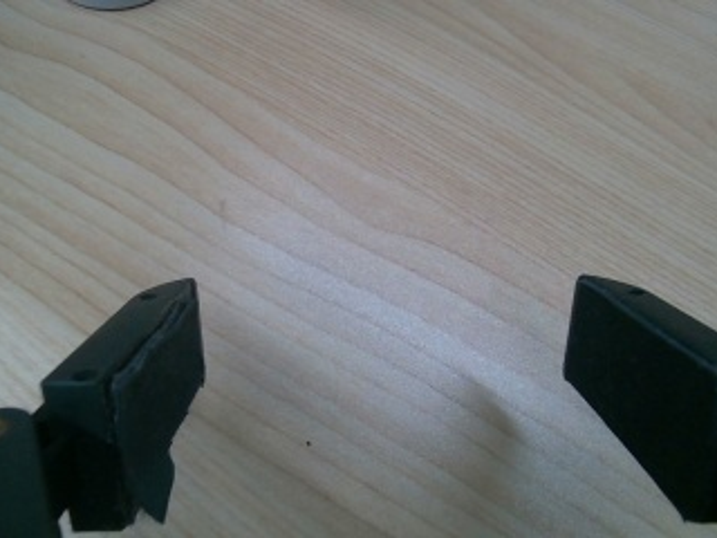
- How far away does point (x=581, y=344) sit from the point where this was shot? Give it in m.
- 0.092m
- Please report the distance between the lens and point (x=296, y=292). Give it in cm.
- 12.6cm
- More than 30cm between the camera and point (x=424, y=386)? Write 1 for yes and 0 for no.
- 0
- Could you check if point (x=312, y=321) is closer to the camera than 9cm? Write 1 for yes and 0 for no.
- 0
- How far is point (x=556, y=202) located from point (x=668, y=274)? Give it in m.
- 0.038m
